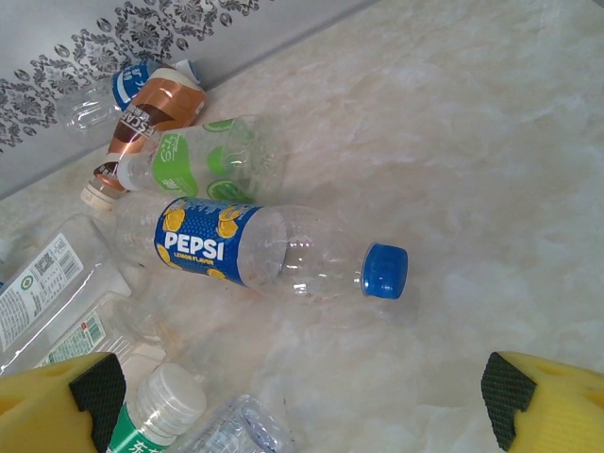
Operator: Suppose the photo is turned upside down. Does the blue-labelled bottle at column 277, row 250 end up nearer the top than the white-labelled bottle at column 227, row 159?
Robot: yes
Operator: Suppose the wrist-camera picture is spun 180 degrees. Of the white-labelled bottle at column 227, row 159 or the blue-labelled bottle at column 277, row 250, which ends up closer to the image's bottom?
Robot: the white-labelled bottle
